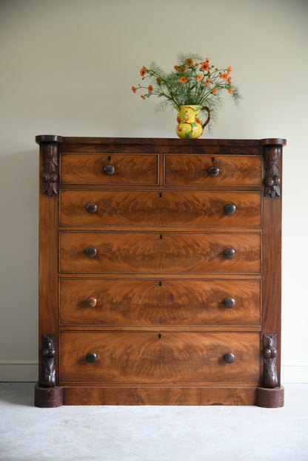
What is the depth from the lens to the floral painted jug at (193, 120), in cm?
258.4
